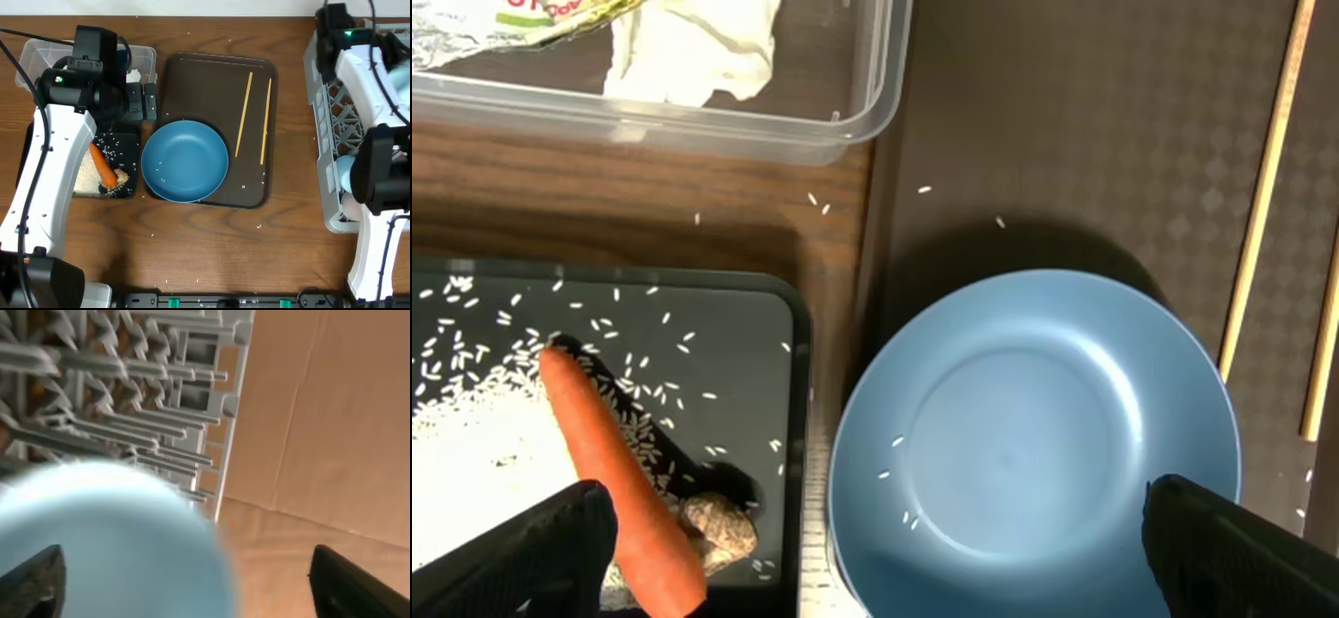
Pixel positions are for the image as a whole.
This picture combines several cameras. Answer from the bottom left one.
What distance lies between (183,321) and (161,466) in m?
0.174

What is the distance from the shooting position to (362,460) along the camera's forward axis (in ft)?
1.546

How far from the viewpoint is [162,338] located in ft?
1.114

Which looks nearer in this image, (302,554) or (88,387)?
(88,387)

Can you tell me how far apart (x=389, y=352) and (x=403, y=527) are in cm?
25.7

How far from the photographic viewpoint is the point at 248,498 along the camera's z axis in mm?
545

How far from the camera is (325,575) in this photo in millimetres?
86

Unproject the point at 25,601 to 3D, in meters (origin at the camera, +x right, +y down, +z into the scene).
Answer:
(-0.041, 0.031, 0.069)

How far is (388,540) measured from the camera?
0.482 meters

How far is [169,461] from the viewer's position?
404mm

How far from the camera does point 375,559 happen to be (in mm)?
494

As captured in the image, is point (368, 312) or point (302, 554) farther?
point (302, 554)

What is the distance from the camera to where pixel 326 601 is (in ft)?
0.281

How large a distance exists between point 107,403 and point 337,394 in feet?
1.138

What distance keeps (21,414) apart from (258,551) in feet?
1.515

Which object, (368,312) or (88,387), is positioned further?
(368,312)

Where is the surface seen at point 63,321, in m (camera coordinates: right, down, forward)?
(-0.100, -0.100, 0.209)
